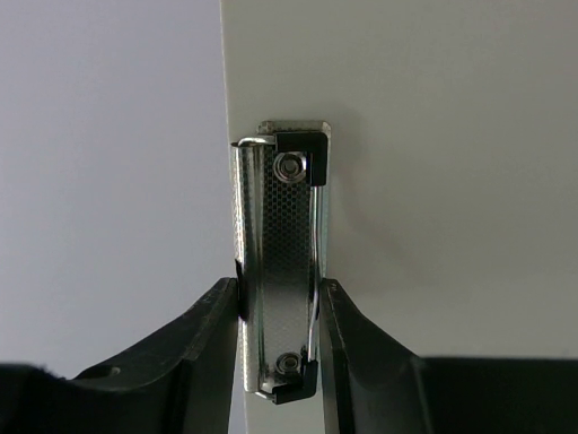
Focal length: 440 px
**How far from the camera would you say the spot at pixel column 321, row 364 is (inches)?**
5.9 inches from the camera.

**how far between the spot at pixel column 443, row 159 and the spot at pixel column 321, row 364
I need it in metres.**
0.079 metres

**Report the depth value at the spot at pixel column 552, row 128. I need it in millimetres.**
It's about 140 millimetres away.

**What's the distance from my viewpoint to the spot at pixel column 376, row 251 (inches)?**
About 5.8 inches from the camera.

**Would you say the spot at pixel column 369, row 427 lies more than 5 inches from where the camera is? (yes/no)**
no

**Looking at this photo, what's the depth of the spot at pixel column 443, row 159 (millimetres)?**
It's roughly 140 millimetres from the lens.

